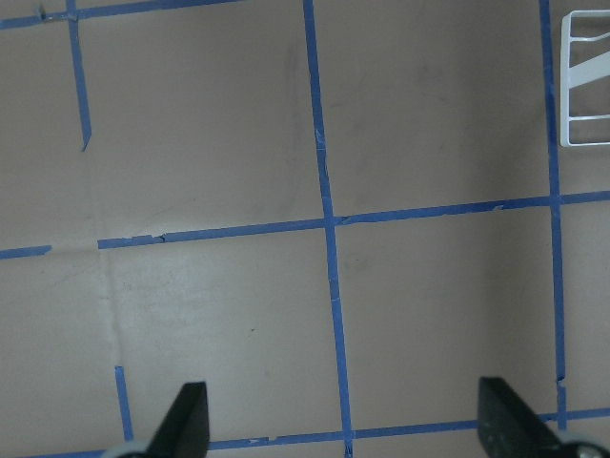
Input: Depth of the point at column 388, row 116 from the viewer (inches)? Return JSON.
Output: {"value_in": 18.2}
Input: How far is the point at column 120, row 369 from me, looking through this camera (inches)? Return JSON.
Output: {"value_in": 19.5}
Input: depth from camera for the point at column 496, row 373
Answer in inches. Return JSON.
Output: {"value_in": 19.2}
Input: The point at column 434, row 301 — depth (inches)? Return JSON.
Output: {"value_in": 18.9}
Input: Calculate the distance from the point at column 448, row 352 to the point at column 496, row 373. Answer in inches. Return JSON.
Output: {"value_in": 2.3}
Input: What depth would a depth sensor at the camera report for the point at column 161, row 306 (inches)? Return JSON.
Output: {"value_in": 19.2}
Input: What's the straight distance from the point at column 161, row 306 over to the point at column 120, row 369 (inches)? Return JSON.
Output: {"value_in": 3.4}
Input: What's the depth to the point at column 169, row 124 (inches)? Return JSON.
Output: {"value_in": 18.4}
